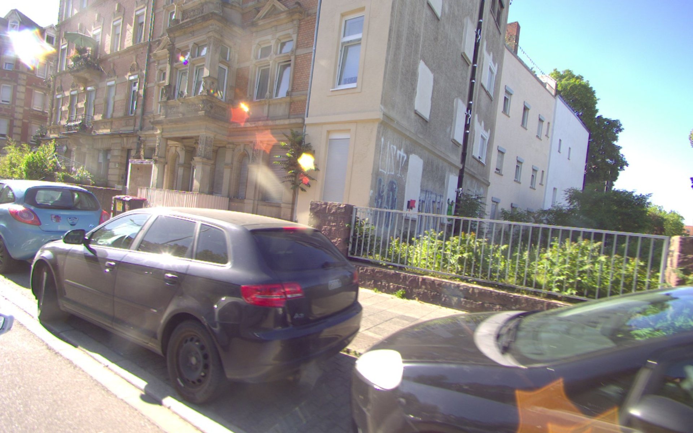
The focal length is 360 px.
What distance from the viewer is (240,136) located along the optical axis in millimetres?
14120

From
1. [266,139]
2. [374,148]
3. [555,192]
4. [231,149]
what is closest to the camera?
[374,148]

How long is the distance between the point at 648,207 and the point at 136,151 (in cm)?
2905

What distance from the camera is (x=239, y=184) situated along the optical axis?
14585mm

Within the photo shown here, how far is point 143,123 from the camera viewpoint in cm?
1871

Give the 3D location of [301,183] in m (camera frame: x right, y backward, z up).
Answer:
(-1.55, -11.98, 1.38)

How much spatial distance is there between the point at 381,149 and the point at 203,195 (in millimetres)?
7149

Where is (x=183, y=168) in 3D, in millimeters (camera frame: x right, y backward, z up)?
(-7566, -16375, 2561)

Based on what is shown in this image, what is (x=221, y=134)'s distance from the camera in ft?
46.3

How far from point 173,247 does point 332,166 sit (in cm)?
842

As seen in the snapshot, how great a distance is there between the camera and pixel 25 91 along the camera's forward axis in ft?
125

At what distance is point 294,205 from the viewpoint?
12308 millimetres

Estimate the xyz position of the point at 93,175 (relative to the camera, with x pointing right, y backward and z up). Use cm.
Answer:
(-1475, -2060, 284)

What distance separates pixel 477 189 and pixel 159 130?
52.7ft

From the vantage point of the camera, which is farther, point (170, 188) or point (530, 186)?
point (530, 186)

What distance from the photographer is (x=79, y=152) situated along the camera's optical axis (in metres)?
23.0

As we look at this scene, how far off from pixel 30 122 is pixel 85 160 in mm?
24157

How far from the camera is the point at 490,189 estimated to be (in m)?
21.8

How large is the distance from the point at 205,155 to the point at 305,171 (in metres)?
4.45

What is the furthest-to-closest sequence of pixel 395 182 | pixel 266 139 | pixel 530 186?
pixel 530 186, pixel 266 139, pixel 395 182

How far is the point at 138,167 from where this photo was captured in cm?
1852

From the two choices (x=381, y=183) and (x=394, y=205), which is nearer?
(x=381, y=183)

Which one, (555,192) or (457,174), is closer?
(457,174)
